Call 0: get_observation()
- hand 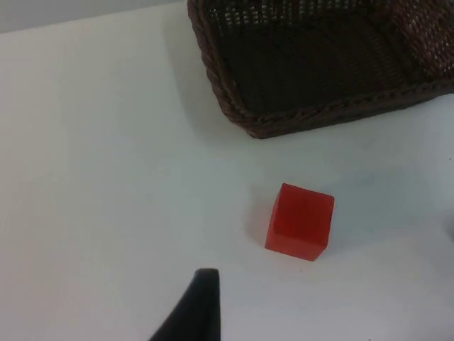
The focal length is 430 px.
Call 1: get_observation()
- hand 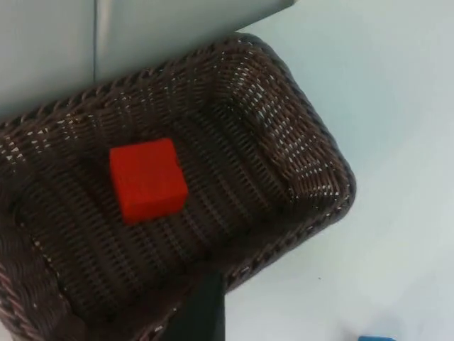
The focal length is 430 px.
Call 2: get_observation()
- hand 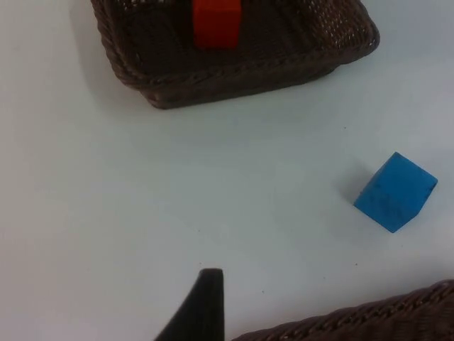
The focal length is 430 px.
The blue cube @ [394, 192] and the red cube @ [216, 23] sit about 0.257 meters from each other.
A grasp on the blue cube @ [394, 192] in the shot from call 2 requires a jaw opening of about 0.053 meters.
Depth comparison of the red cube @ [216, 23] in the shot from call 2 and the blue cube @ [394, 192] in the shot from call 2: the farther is the red cube.
